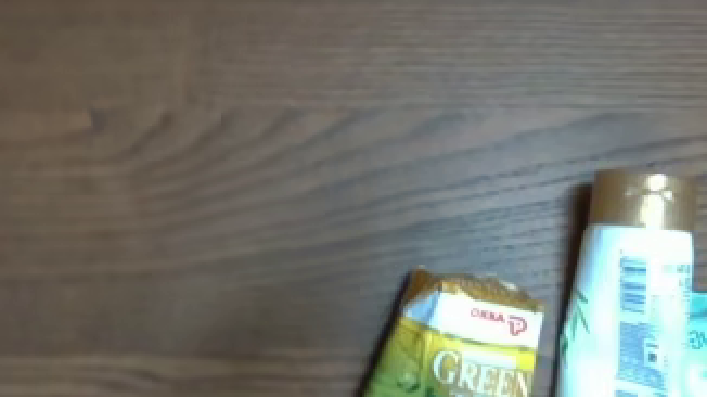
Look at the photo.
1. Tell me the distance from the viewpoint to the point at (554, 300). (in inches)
13.7 inches
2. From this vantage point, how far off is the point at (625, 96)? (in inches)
14.3 inches
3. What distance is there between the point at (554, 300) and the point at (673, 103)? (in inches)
4.8 inches
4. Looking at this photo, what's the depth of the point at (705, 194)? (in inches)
13.9 inches
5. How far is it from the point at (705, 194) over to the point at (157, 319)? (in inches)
11.3 inches
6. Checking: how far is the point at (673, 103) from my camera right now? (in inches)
14.3 inches
